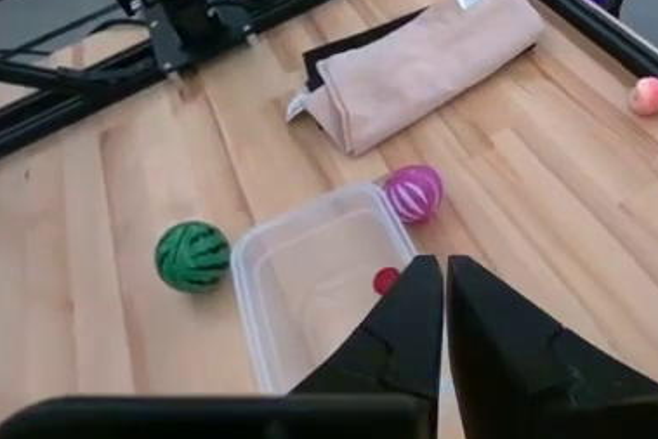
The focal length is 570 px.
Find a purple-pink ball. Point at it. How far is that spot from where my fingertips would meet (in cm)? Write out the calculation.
Where the fingertips would meet: pixel (451, 278), depth ~ 10.9 cm
Purple-pink ball: pixel (412, 186), depth ~ 46.2 cm
Ahead = object depth - fingertip depth = 46.2 - 10.9 = 35.3 cm
Right of the fingertips ~ 0.2 cm
Down from the fingertips ~ -1.5 cm
Total distance = sqrt(ahead**2 + right**2 + down**2) = sqrt(35.3**2 + 0.2**2 + (-1.5)**2) = 35.3 cm
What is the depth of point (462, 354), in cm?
8.9
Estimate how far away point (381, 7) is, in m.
0.702
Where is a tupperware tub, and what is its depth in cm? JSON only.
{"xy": [308, 257], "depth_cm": 44.7}
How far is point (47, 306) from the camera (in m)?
0.516
